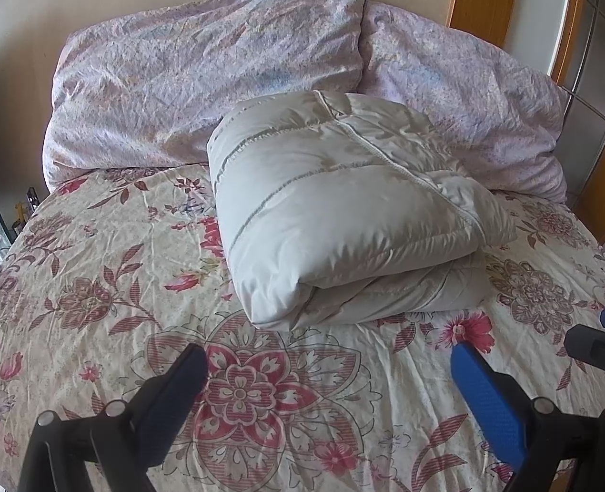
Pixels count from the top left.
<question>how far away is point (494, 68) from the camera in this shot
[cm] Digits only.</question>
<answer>41.0</answer>
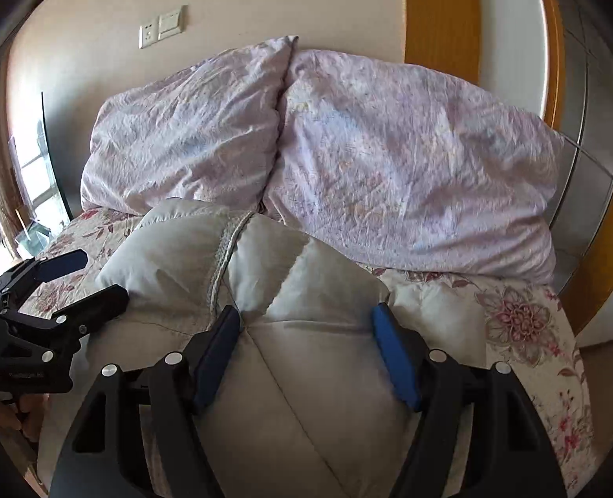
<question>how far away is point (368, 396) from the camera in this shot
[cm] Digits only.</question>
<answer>8.4</answer>
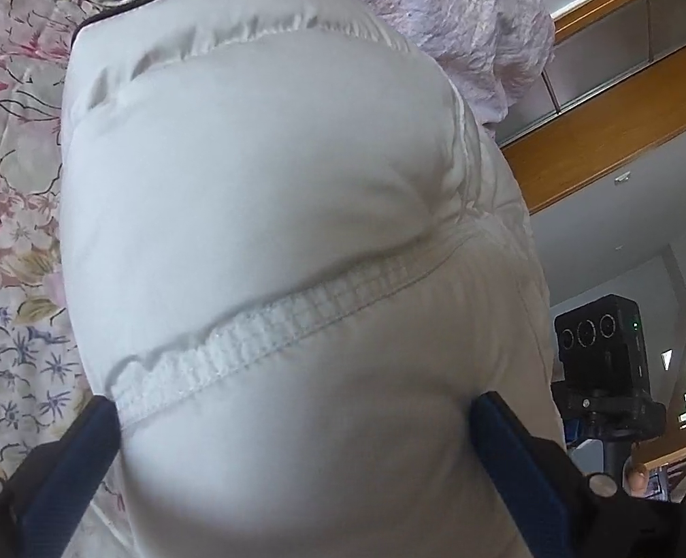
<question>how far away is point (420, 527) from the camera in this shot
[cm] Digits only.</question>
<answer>8.8</answer>
